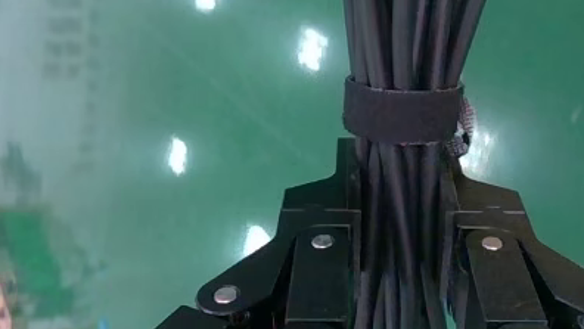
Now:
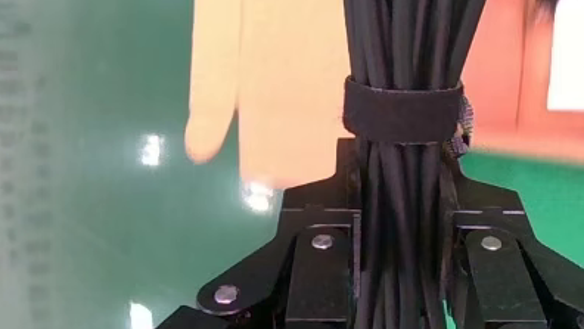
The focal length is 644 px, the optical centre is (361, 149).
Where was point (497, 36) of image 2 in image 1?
out of view
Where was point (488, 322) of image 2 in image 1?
on the gripper
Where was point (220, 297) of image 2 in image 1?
on the gripper
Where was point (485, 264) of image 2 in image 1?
on the gripper
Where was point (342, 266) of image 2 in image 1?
on the gripper
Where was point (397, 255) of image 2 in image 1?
moved
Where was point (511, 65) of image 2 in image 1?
out of view
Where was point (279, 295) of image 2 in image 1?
on the gripper
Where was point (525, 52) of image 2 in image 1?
out of view
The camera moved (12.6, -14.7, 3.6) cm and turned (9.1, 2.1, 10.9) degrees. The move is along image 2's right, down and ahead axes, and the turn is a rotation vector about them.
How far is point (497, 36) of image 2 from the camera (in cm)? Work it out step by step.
Match in image 1: out of view, so can't triangulate
Depth by eye ≈ 33.1 cm
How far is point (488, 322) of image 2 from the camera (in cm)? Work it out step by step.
Match in image 1: it moves with the camera, so can't triangulate
Depth by eye ≈ 10.0 cm
